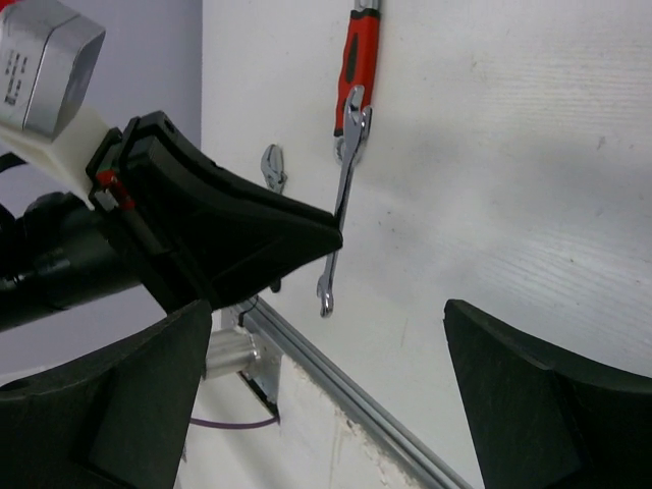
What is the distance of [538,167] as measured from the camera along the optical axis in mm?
245

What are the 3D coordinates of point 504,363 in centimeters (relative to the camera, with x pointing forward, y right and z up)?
(9.8, 4.3, -2.8)

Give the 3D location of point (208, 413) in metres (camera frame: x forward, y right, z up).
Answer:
(0.820, -0.253, -0.341)

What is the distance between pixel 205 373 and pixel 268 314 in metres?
0.119

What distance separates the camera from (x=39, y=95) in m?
0.148

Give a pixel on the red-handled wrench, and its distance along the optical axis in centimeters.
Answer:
[357,56], 34.3 centimeters

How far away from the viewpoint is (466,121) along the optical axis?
282 millimetres

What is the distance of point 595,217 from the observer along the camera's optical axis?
0.730 ft

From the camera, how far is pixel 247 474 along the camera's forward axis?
0.679 metres

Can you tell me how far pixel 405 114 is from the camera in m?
0.326

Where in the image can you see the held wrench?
[341,204]

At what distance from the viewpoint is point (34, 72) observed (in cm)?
14.4

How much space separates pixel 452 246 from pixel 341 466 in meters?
0.291

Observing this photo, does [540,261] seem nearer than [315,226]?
No

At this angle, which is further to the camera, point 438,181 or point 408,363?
point 408,363

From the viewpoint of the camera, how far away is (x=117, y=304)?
0.776 m

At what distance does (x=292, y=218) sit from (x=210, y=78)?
20.67 inches

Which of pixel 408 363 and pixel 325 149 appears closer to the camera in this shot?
pixel 408 363

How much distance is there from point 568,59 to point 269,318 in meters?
0.452
